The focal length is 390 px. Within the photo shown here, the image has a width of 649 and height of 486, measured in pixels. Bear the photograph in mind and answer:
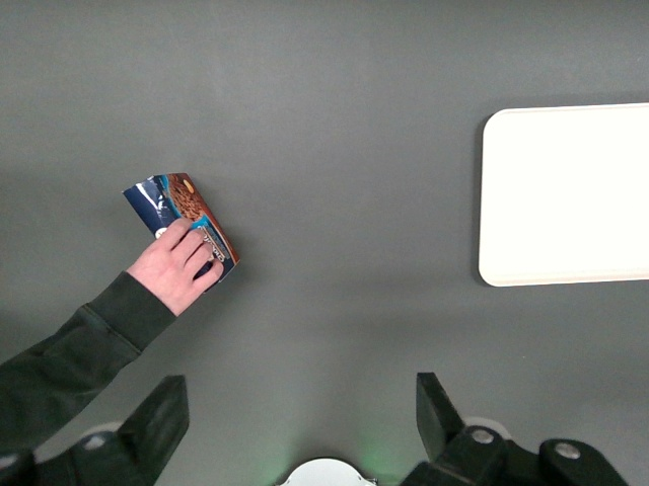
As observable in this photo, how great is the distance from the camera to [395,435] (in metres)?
0.655

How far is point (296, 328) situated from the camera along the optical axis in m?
0.596

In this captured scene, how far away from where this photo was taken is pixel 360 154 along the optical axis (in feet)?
1.692

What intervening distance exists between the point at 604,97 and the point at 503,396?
45.8 cm

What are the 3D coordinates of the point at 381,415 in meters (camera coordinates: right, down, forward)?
(0.090, 0.276, 0.645)

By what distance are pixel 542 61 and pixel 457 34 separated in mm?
112

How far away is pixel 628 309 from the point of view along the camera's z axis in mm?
592

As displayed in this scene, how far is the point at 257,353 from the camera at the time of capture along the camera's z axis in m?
0.608

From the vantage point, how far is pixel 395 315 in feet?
1.941

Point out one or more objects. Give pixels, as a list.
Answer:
- cookie box (167,198)
- tray (567,191)

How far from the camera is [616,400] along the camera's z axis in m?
0.628

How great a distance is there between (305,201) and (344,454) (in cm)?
43.7

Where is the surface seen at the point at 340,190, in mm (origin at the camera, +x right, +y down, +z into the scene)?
(17, -78, 531)

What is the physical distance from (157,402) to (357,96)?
447 mm

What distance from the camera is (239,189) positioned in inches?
20.56
